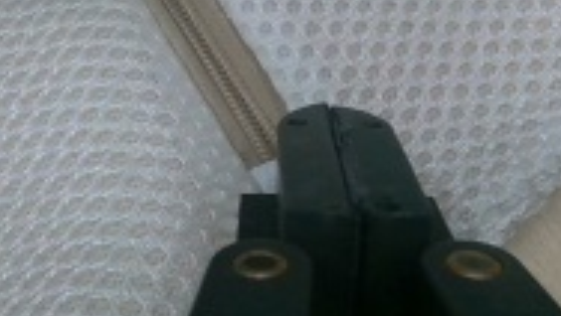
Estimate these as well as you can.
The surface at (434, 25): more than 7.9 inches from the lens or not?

no

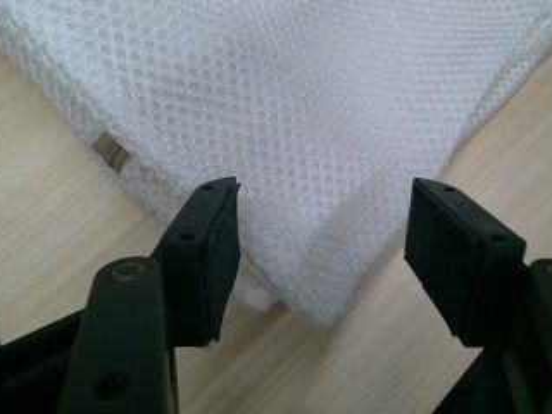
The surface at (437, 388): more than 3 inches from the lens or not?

yes

